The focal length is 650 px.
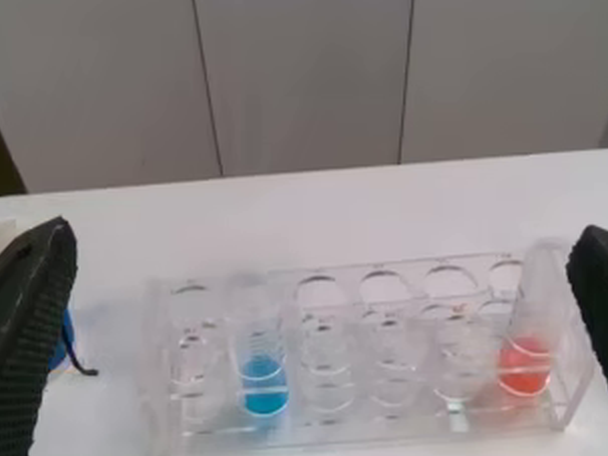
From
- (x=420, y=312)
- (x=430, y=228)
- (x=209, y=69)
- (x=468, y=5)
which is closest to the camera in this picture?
(x=420, y=312)

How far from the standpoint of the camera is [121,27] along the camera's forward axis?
45.44 inches

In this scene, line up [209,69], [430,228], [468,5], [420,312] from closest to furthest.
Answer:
[420,312]
[430,228]
[468,5]
[209,69]

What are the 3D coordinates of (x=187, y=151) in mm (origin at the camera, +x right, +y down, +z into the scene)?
(-248, -160, 1373)

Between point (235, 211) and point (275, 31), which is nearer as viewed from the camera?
point (235, 211)

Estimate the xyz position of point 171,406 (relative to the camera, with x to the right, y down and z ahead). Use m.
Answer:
(-0.075, 0.101, 0.357)

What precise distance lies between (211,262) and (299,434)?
0.155 meters

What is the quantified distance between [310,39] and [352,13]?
91mm

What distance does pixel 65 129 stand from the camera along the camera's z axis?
122.1cm

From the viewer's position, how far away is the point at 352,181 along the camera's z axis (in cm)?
52.7

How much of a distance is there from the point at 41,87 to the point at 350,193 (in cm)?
84.5

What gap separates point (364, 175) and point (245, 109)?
85.7cm

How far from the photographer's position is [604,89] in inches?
42.92

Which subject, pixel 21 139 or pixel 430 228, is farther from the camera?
pixel 21 139

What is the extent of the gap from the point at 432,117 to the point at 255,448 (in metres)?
1.054

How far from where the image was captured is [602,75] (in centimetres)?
107.9

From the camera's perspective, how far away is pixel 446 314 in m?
0.361

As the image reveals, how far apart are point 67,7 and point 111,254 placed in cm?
76.4

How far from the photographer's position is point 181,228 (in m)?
0.503

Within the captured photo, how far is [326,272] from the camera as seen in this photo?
0.378 m

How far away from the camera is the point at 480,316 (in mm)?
360

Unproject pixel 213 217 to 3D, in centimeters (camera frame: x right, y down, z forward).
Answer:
(-7.2, -0.7, 50.9)

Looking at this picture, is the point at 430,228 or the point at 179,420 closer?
the point at 179,420
